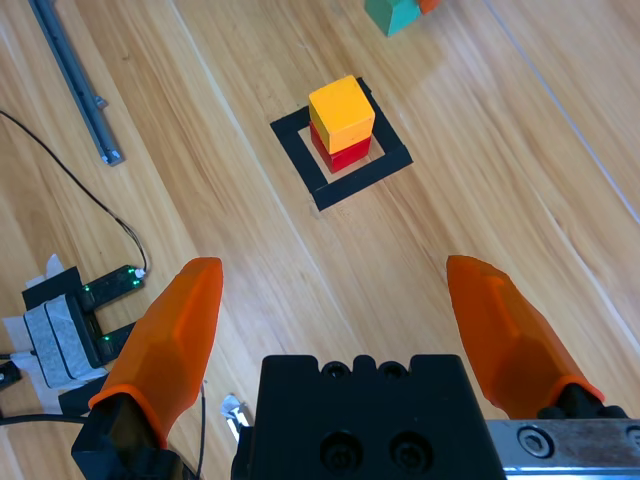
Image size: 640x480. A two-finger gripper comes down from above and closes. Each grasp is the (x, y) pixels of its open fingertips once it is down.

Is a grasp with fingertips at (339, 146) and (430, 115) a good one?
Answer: No

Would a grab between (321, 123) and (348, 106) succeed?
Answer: No

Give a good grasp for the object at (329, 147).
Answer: [[293, 137], [384, 106]]

